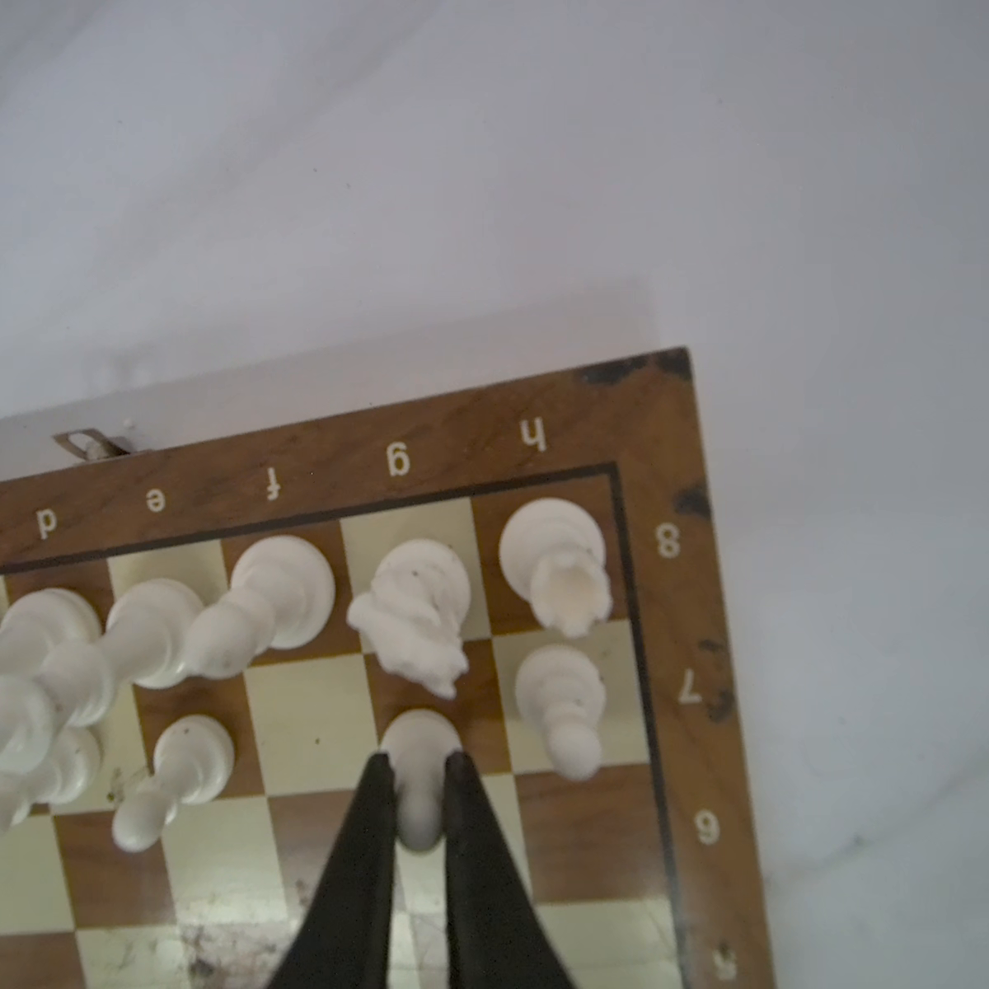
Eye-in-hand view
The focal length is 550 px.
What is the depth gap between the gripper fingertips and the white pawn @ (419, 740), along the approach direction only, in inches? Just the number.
0.3
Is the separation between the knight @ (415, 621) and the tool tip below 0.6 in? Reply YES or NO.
NO
